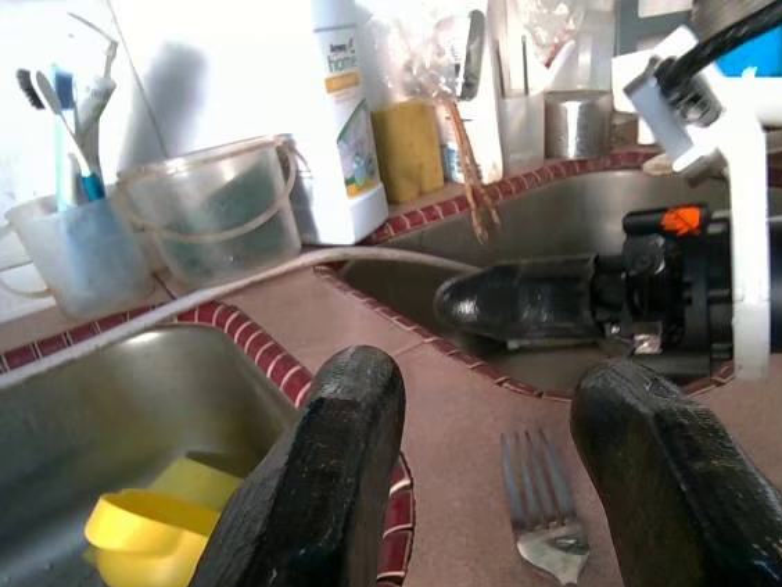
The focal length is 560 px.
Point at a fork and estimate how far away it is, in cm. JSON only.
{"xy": [548, 525], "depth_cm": 19.9}
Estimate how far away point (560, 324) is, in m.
0.208
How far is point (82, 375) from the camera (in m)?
0.383
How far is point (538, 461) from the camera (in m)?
0.228
